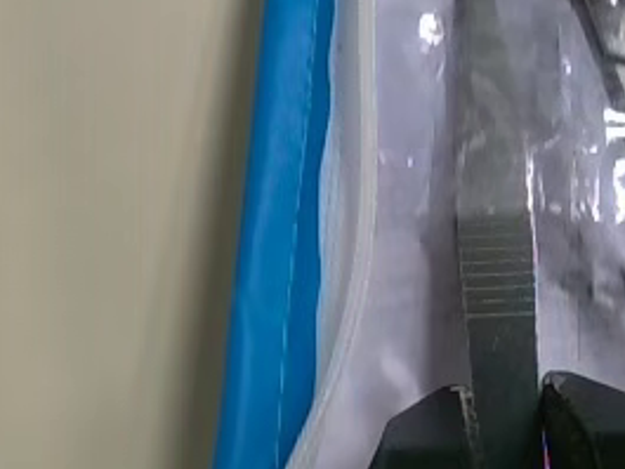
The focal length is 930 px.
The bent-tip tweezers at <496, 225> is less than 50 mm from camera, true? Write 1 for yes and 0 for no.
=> 0
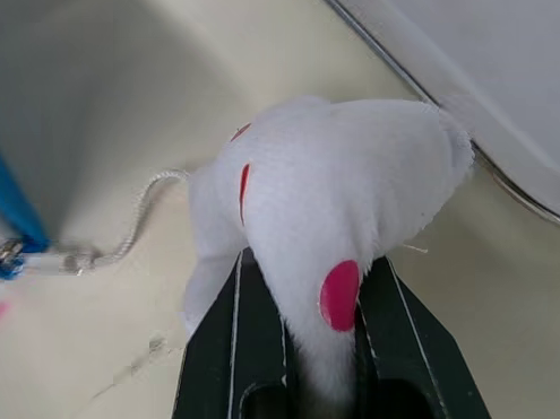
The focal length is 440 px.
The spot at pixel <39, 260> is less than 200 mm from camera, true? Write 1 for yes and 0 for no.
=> 1
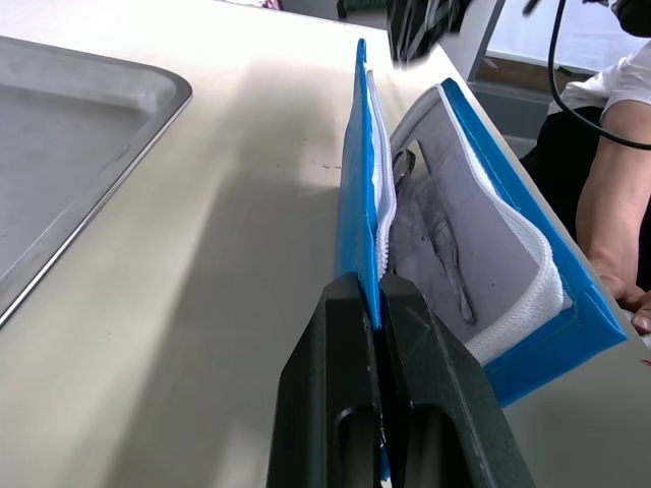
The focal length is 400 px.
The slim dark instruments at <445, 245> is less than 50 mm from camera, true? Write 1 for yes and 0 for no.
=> 0
